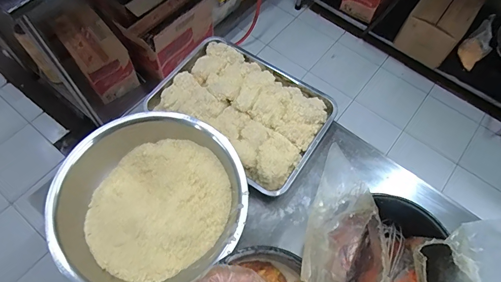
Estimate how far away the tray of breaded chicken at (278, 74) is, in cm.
77.3
